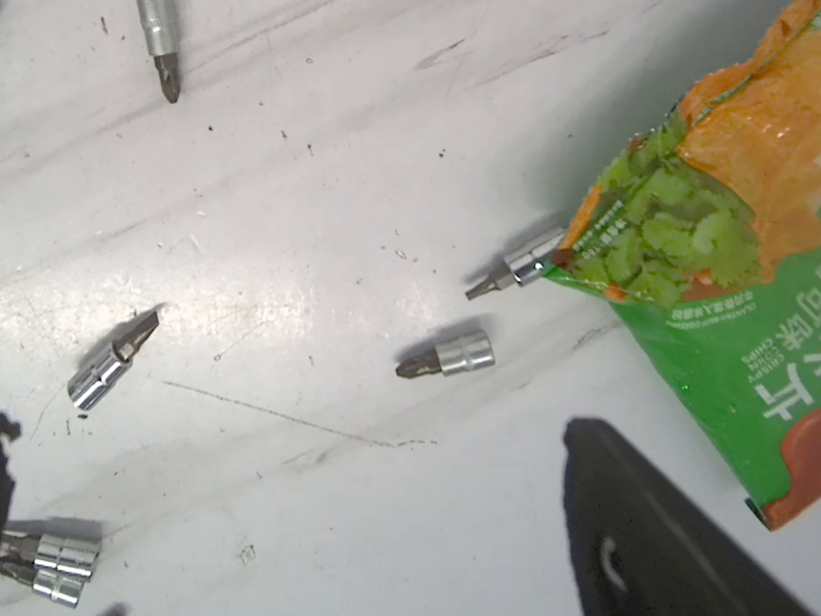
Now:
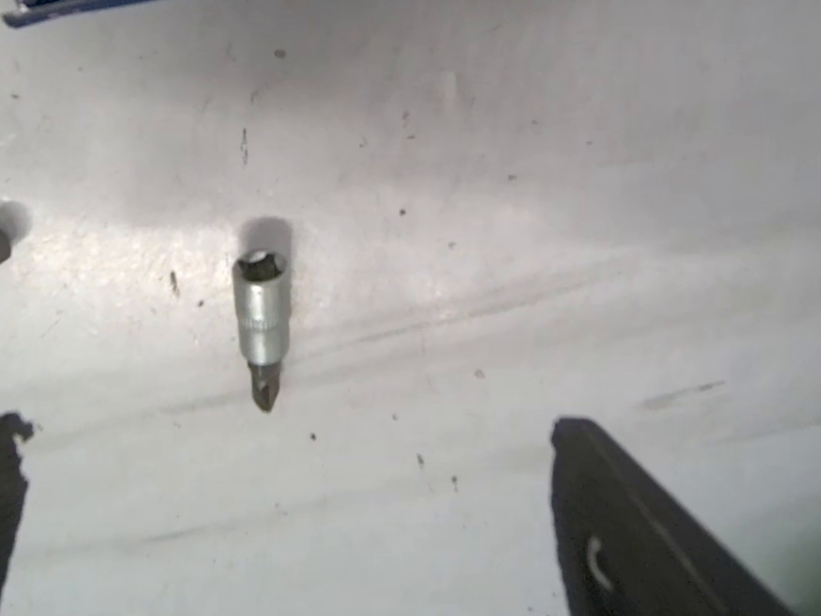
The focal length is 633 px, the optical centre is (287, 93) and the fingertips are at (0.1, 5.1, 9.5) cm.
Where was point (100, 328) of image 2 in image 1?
[60, 68]
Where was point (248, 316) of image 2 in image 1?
[150, 24]
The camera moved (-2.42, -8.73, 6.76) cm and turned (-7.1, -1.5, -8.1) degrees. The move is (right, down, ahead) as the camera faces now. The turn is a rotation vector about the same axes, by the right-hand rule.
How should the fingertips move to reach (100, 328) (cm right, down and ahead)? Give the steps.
Same point in image 1: (60, 68)
Lens distortion: small
Without the rotation = (60, 68) rotated by (7.1, 1.5, 8.1) degrees = (86, -42)
Parallax in y = -42 - 328 = -370 px
Pixels from centre = -42 - 93 = -135 px
Depth = (focal length * move down - pixels from centre * move ahead) / parallax = (633 * (-8.73) - (-135) * 6.76) / (-370) = (-5526.09 - (-912.6)) / (-370) = -4613.49 / (-370) = 12.5 cm
Right of the camera ≈ -3.7 cm
Down from the camera ≈ 4.3 cm
Offset = (right, down, depth) - fingertips = (-3.7, 4.3, 12.5) - (0.1, 5.1, 9.5) = (-3.8, -0.8, 3.0) cm
Between the fingers? no
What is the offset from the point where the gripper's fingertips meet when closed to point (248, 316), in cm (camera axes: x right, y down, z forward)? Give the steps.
Same point in image 1: (150, 24)
Lens distortion: small
Without the rotation = (150, 24) rotated by (7.1, 1.5, 8.1) degrees = (181, -74)
Parallax in y = -74 - 316 = -390 px
Pixels from centre = -74 - 93 = -167 px
Depth = (focal length * move down - pixels from centre * move ahead) / parallax = (633 * (-8.73) - (-167) * 6.76) / (-390) = (-5526.09 - (-1128.92)) / (-390) = -4397.17 / (-390) = 11.3 cm
Right of the camera ≈ -0.7 cm
Down from the camera ≈ 3.7 cm
Offset = (right, down, depth) - fingertips = (-0.7, 3.7, 11.3) - (0.1, 5.1, 9.5) = (-0.8, -1.4, 1.8) cm
Between the fingers? no
